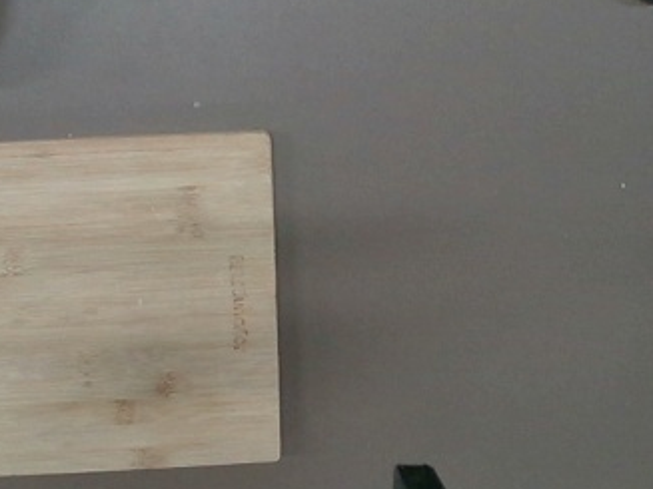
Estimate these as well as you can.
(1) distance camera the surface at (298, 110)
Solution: roughly 53.2 centimeters
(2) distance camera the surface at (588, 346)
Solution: roughly 60.5 centimeters
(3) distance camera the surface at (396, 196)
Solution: roughly 55.6 centimeters
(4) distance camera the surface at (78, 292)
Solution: roughly 51.8 centimeters
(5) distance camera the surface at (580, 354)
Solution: roughly 60.5 centimeters
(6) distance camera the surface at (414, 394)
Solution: roughly 59.0 centimeters
